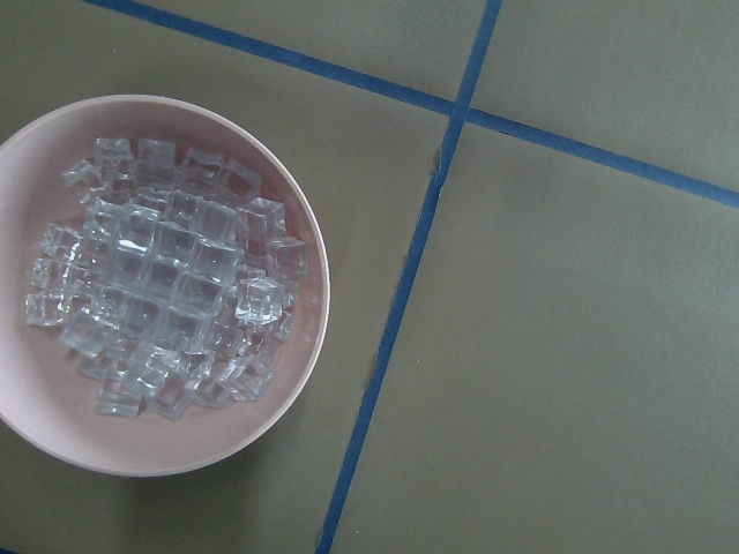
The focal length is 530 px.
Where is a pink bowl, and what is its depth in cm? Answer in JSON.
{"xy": [47, 403], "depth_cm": 31.4}
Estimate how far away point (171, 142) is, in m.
0.322
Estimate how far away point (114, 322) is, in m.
0.326
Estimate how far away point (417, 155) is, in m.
0.374
